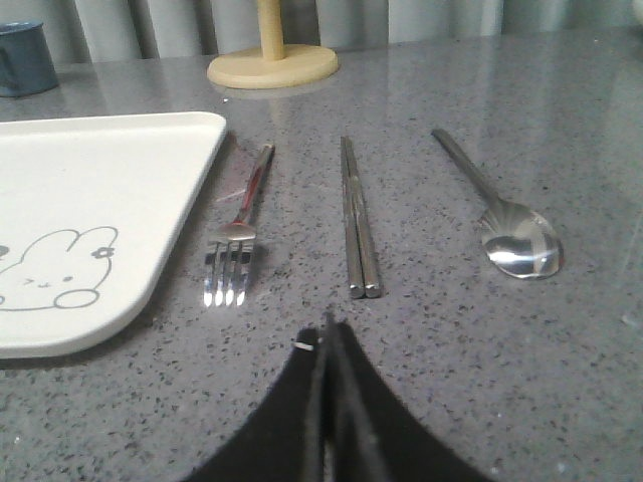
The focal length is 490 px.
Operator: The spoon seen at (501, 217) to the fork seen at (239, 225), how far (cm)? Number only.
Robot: 13.9
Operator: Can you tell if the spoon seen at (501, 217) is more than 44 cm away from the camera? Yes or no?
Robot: no
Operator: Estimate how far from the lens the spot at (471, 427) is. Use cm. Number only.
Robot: 16.3
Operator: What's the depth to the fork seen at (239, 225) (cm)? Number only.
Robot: 25.1
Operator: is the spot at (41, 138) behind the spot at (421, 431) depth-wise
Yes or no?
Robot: yes
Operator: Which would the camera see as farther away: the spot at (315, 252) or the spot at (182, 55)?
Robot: spot at (182, 55)
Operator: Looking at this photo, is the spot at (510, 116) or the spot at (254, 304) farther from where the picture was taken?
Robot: spot at (510, 116)
